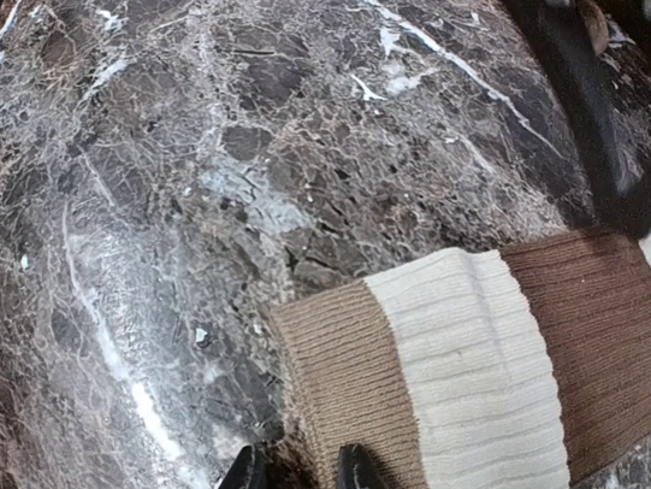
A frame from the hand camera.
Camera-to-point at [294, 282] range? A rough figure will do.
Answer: The depth is 12 cm.
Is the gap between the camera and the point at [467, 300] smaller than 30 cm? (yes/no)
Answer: Yes
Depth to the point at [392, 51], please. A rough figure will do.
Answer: 16 cm from the camera.
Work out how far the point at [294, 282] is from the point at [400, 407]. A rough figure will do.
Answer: roughly 5 cm
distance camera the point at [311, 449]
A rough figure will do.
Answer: I'd say 10 cm.
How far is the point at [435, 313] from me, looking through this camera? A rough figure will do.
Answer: The point at [435, 313] sits about 11 cm away.
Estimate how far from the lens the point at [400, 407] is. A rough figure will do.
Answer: 10 cm from the camera.
